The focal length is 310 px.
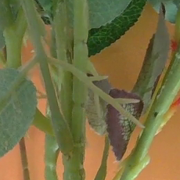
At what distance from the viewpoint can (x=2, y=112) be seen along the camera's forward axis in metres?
0.086

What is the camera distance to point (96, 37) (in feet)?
0.359

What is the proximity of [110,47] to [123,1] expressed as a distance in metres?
0.038

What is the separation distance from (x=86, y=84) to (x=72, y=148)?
0.063 ft

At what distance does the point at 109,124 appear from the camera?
0.102 metres

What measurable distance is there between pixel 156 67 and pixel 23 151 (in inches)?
3.73

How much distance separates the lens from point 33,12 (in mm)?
89

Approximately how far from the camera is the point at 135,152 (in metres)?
0.104

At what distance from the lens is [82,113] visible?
0.090 m

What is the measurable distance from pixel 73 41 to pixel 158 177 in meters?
0.070

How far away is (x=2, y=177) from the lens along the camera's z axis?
17.7 cm

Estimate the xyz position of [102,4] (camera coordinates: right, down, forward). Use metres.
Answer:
(0.004, -0.027, 0.098)

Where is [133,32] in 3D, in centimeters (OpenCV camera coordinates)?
(1.8, -2.4, 12.9)

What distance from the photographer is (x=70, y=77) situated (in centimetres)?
8.9

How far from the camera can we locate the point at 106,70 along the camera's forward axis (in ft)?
0.448

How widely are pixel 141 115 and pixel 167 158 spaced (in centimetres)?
3.1

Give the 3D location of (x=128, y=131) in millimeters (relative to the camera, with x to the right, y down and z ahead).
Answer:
(13, 13, 102)
